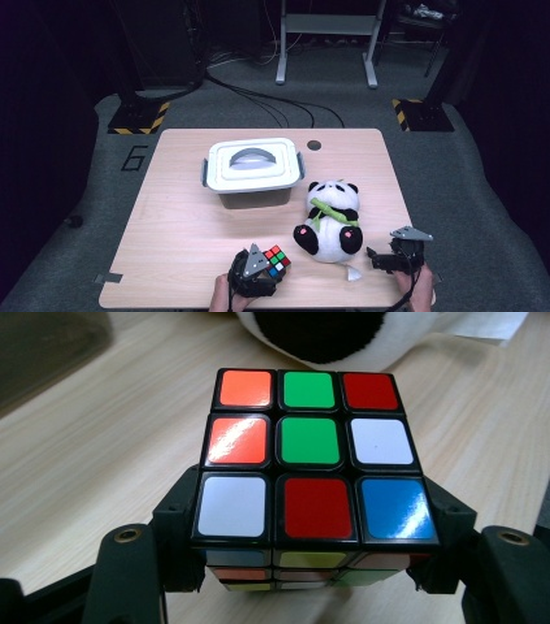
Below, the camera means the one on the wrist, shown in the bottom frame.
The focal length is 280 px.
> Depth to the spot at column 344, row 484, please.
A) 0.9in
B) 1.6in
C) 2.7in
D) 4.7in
C) 2.7in
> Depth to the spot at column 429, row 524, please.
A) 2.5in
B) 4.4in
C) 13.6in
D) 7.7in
A) 2.5in
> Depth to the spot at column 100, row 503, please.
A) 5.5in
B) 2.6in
A) 5.5in
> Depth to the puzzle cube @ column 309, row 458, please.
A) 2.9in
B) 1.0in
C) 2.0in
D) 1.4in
A) 2.9in
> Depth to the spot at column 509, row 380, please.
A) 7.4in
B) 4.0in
A) 7.4in
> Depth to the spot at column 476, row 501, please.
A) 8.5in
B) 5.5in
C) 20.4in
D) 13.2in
B) 5.5in
